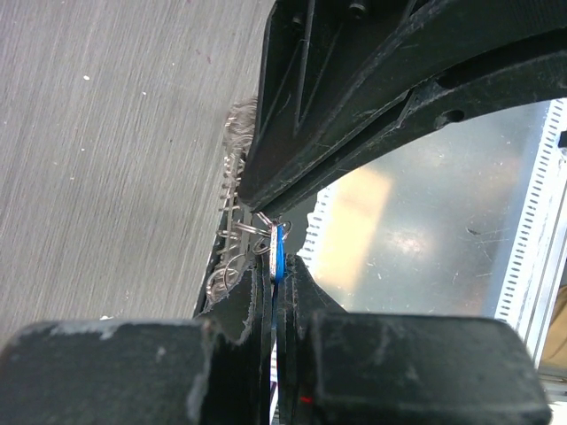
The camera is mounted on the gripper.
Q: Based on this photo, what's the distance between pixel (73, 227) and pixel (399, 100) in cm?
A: 40.0
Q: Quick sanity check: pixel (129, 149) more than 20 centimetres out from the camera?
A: Yes
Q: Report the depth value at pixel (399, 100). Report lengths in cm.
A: 10.7
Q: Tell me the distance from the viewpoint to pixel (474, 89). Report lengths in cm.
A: 9.9
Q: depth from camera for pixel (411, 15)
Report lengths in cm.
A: 8.3
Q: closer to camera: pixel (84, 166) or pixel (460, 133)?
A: pixel (84, 166)
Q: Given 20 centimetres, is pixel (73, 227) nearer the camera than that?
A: No
